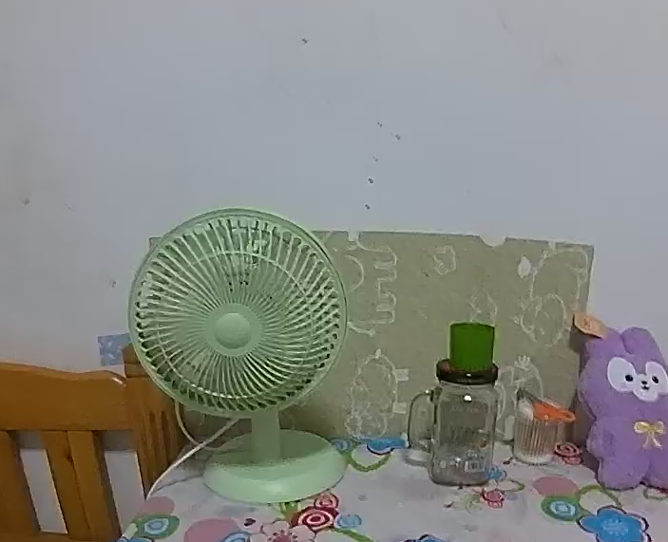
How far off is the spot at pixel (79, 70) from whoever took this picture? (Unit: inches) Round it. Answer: 30in
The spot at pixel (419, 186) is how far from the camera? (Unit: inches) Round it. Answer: 29in
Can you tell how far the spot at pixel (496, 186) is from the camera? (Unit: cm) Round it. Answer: 74cm
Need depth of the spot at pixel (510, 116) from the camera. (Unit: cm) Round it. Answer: 73cm
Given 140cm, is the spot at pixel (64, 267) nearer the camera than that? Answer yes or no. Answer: yes
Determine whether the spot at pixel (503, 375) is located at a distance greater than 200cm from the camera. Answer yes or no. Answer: no
